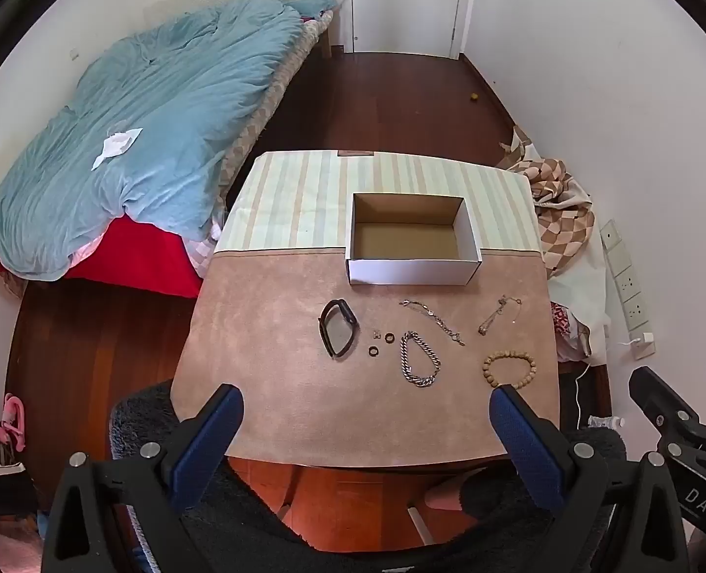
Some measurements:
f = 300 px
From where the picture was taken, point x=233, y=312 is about 434 millimeters away.
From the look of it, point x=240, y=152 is 657 millimeters from the camera.
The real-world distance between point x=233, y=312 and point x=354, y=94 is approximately 1626 millimeters.
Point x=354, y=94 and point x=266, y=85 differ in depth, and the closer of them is point x=266, y=85.
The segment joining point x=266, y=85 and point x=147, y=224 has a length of 513 millimeters.
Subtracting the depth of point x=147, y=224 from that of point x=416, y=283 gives -77 millimeters.
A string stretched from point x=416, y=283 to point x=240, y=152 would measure 542 millimeters.
